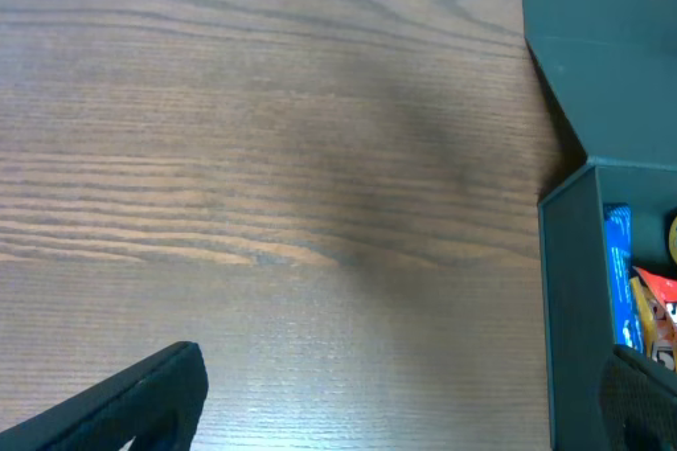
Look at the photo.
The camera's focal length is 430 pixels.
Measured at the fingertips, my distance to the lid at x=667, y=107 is 333 millimeters.
